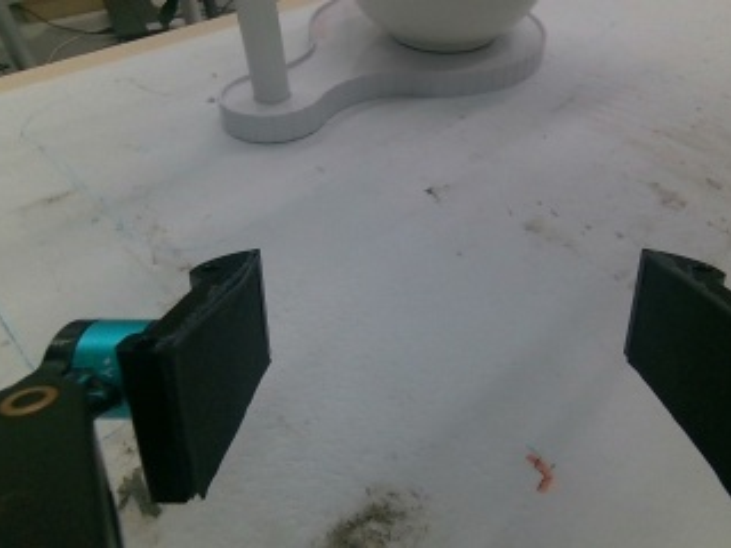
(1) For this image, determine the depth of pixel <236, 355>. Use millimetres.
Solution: about 92 mm
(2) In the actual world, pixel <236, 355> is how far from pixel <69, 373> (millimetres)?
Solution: about 25 mm
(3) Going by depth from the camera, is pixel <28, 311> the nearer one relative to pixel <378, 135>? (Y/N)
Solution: Y
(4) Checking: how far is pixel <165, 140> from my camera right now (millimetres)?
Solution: about 277 mm
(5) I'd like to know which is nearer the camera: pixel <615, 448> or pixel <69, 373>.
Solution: pixel <69, 373>
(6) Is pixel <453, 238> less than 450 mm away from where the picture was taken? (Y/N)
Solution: Y
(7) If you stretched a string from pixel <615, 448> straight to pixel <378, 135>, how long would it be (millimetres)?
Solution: about 198 mm
